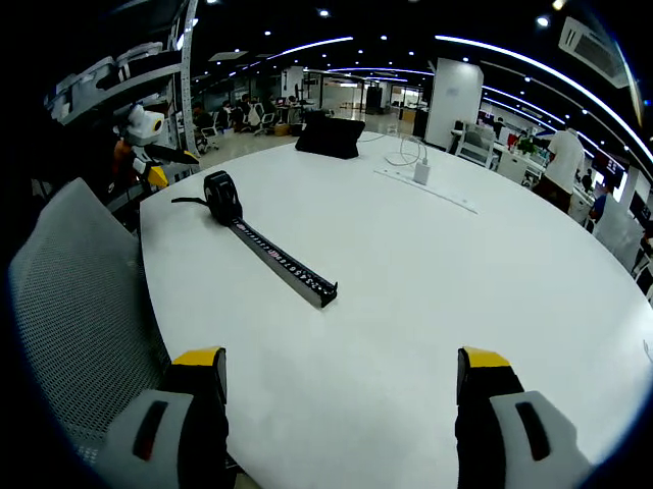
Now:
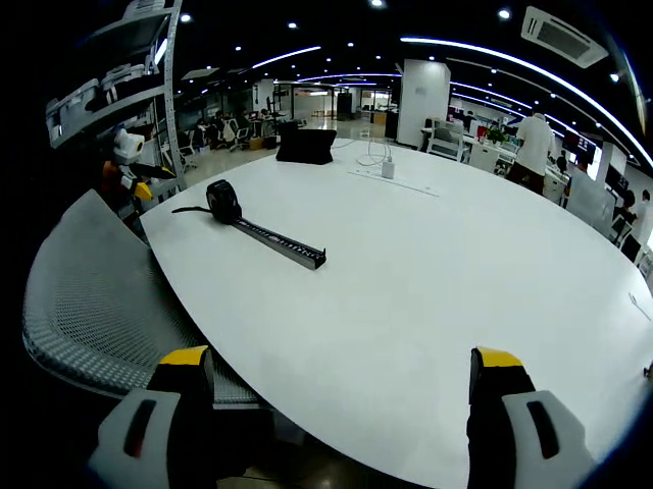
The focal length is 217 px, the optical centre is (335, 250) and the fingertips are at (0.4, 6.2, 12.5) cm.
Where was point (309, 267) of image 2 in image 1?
[314, 303]
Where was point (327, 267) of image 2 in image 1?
[336, 304]
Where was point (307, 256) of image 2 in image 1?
[313, 288]
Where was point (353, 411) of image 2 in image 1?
out of view
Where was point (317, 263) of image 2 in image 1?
[325, 300]
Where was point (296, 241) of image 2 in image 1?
[301, 264]
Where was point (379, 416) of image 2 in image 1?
out of view
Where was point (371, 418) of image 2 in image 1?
out of view
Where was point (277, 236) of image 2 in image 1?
[278, 252]
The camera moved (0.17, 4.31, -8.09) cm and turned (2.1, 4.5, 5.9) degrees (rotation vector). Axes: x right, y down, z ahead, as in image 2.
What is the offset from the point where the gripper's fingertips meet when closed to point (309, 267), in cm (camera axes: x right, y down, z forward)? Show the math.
Same point in image 1: (314, 303)
Lens distortion: small
Corrected for the turn = (314, 303) rotated by (-2.1, -4.5, -5.9) degrees = (302, 315)
Disparity in y = 315 - 267 = 48 px
Pixels from centre = 315 - 250 = 65 px
Depth = (focal length * move down - pixels from centre * move ahead) / disparity = (217 * 4.31 - 65 * (-8.09)) / 48 = (935.27 - (-525.85)) / 48 = 1461.12 / 48 = 30.4 cm
Right of the camera = (x - centre x) * depth / focal length = (309 - 335) * 30.4 / 217 = -3.6 cm
Down from the camera = (y - centre y) * depth / focal length = (267 - 250) * 30.4 / 217 = 2.4 cm
From the fingertips = (right, down, depth) - fingertips = (-3.6, 2.4, 30.4) - (0.4, 6.2, 12.5) = (-4.0, -3.8, 17.9) cm
Between the fingers? no
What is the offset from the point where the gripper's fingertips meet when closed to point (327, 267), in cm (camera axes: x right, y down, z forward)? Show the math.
Same point in image 1: (336, 304)
Lens distortion: small
Corrected for the turn = (336, 304) rotated by (-2.1, -4.5, -5.9) degrees = (325, 313)
Disparity in y = 313 - 267 = 46 px
Pixels from centre = 313 - 250 = 63 px
Depth = (focal length * move down - pixels from centre * move ahead) / disparity = (217 * 4.31 - 63 * (-8.09)) / 46 = (935.27 - (-509.67)) / 46 = 1444.94 / 46 = 31.4 cm
Right of the camera = (x - centre x) * depth / focal length = (327 - 335) * 31.4 / 217 = -1.2 cm
Down from the camera = (y - centre y) * depth / focal length = (267 - 250) * 31.4 / 217 = 2.5 cm
From the fingertips = (right, down, depth) - fingertips = (-1.2, 2.5, 31.4) - (0.4, 6.2, 12.5) = (-1.6, -3.7, 18.9) cm
Between the fingers? no
